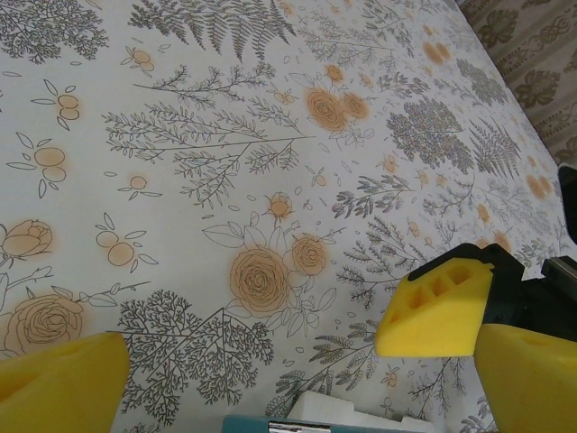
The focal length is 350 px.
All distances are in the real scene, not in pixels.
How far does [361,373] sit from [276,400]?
63 millimetres

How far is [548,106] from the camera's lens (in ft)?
2.032

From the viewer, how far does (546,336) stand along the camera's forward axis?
0.263 ft

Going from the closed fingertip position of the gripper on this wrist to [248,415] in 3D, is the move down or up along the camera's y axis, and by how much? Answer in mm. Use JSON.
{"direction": "down", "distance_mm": 65}

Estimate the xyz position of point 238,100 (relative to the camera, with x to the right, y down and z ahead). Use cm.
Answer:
(-3.9, -8.6, 26.0)

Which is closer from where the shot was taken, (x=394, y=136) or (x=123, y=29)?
(x=123, y=29)

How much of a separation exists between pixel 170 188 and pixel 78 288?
7.1 cm

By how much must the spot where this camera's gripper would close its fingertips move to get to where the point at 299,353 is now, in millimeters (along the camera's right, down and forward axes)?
(3, 45, 110)

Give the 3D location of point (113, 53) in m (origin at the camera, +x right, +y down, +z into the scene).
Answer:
(-0.113, -0.103, 0.220)

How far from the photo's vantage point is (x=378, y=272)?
0.862ft

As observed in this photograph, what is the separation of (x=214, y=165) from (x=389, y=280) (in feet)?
0.505

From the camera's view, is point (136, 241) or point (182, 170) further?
point (182, 170)

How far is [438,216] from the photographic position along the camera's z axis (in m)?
0.335

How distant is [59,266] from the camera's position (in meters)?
0.159

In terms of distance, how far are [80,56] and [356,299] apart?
0.760ft

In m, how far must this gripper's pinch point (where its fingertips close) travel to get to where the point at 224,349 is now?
0.102

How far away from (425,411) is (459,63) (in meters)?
0.501

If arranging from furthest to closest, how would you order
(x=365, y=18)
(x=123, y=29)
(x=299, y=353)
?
1. (x=365, y=18)
2. (x=123, y=29)
3. (x=299, y=353)

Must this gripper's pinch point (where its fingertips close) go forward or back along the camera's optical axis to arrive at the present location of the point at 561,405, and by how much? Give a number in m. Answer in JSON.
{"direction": "back", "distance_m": 0.030}

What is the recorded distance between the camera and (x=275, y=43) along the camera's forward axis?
31.2 centimetres

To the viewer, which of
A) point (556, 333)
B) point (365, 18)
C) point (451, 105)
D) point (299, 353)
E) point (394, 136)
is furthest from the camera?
point (451, 105)

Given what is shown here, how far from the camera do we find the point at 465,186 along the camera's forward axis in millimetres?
387

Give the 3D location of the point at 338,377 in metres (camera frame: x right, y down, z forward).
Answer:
(0.028, 0.096, 0.210)

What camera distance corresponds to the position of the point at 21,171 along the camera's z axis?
16.7 cm

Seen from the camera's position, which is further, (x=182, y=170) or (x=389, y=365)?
(x=389, y=365)

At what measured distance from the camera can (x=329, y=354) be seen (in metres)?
0.214

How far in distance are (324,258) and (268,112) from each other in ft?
0.394
